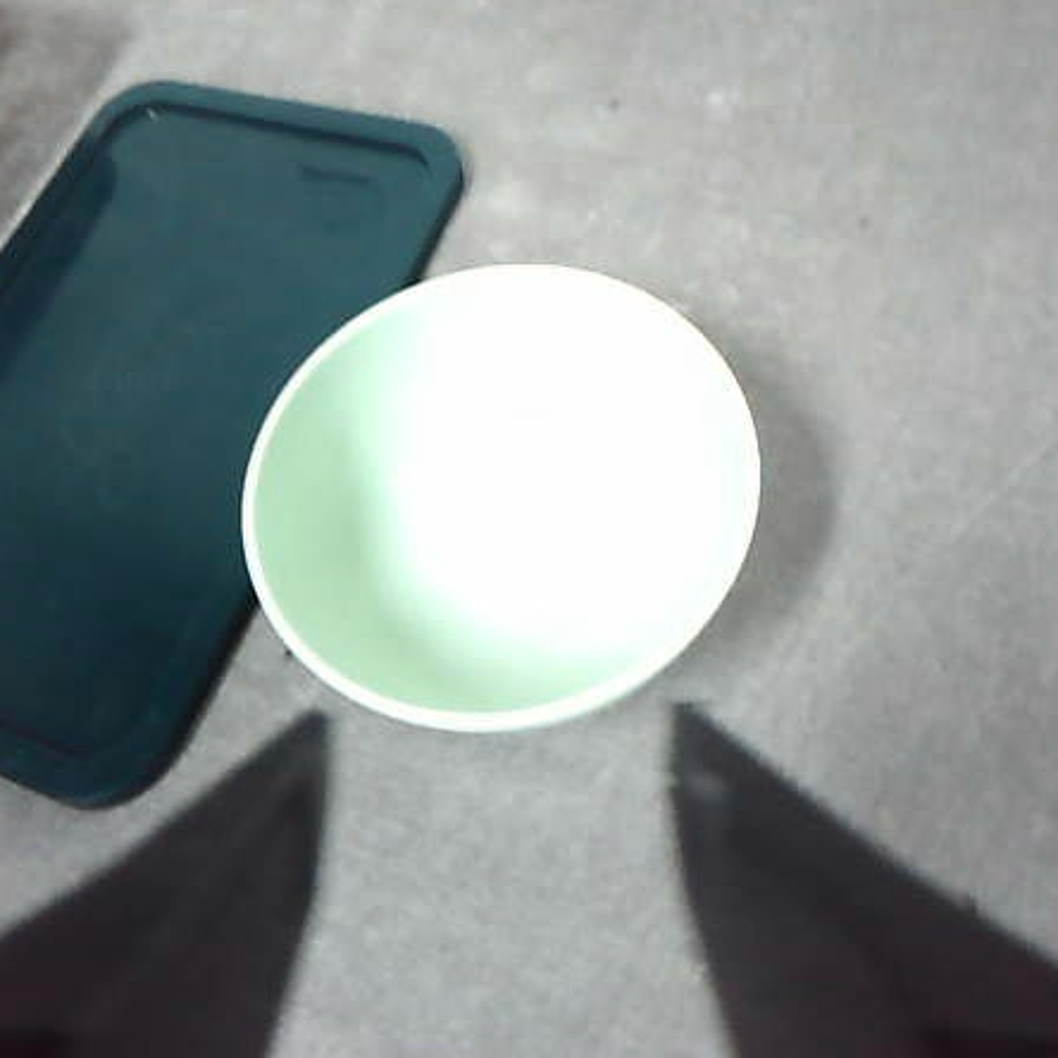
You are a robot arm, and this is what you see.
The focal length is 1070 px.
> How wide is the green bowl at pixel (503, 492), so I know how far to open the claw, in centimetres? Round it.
Just about 14 centimetres.
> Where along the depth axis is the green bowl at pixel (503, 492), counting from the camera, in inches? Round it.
14 inches from the camera.
